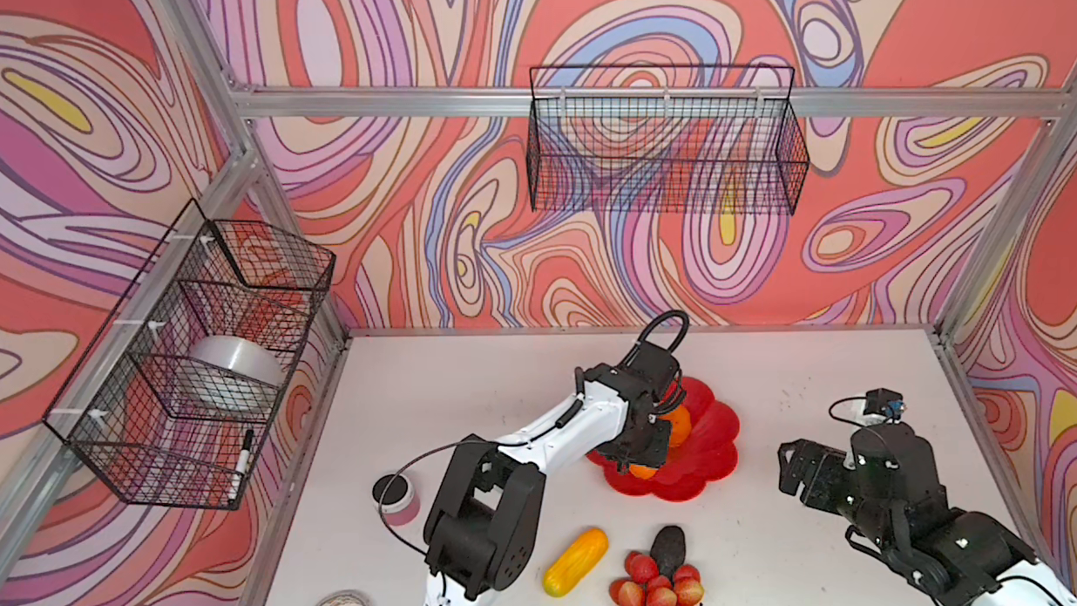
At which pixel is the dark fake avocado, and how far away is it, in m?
(668, 548), 0.906 m
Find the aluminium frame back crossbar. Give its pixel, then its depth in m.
(243, 101), 0.907 m
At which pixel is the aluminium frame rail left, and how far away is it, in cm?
(108, 355), 68.7 cm
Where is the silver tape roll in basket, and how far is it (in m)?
(224, 374), 0.712 m
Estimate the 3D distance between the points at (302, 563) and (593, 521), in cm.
43.8
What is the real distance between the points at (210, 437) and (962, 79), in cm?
112.4
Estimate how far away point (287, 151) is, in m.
0.99
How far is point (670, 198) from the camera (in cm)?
107.8
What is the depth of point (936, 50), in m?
0.91
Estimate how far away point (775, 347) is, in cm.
122.9
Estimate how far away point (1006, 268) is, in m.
1.11
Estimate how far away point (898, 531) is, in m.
0.57
